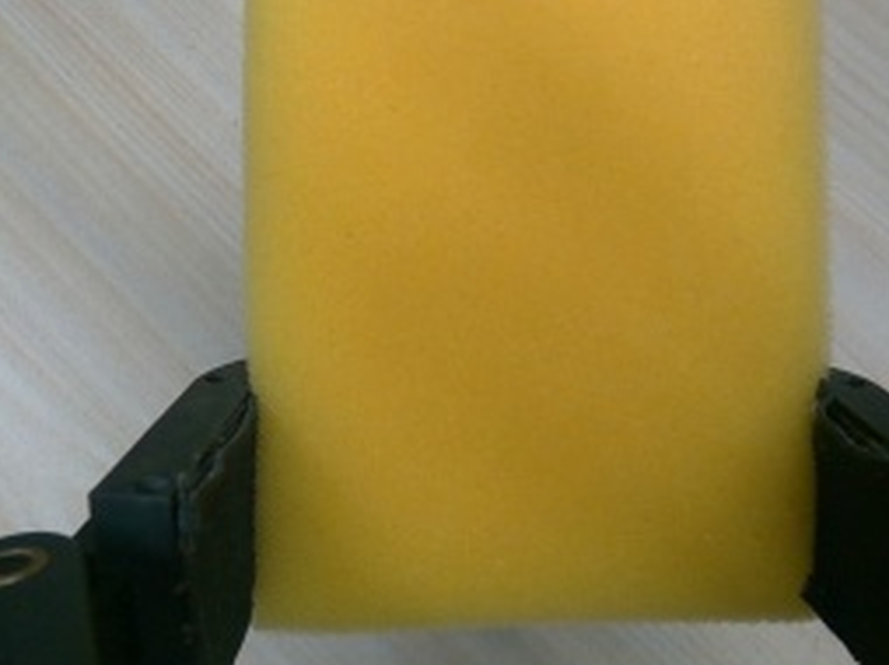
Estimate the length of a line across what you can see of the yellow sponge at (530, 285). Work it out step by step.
True size: about 6.7 cm
Edges: (250, 285), (824, 285)
Size in pixels = 824 - 250 = 574 px
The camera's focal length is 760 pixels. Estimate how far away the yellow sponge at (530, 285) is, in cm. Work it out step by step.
Depth = focal length * true size / size in pixels = 760 * 6.7 / 574 = 8.9 cm
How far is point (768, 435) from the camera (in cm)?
8.8
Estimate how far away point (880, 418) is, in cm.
8.1
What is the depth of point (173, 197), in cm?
20.9
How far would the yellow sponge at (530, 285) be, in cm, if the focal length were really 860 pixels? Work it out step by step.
Depth = focal length * true size / size in pixels = 860 * 6.7 / 574 = 10.0 cm
